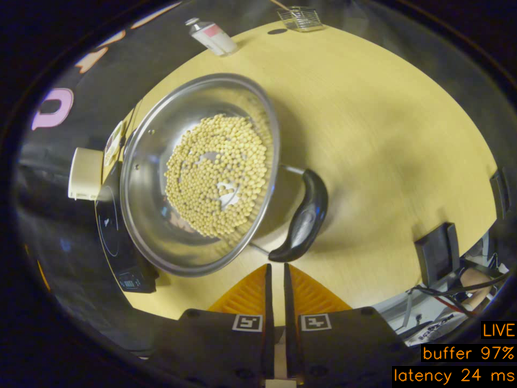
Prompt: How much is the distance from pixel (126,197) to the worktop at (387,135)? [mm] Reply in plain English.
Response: approx 385 mm

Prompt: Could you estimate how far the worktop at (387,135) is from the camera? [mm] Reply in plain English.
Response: It's about 157 mm away.

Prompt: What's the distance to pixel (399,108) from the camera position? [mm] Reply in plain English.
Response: I'd say 148 mm.

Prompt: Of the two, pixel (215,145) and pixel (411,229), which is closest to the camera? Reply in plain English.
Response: I'd say pixel (411,229).

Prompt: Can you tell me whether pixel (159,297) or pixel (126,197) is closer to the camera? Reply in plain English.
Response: Pixel (126,197) is closest.

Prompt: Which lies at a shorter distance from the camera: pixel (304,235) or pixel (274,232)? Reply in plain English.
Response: It looks like pixel (304,235) is nearer.

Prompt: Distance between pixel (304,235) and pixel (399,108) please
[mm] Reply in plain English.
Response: Estimated: 235 mm.

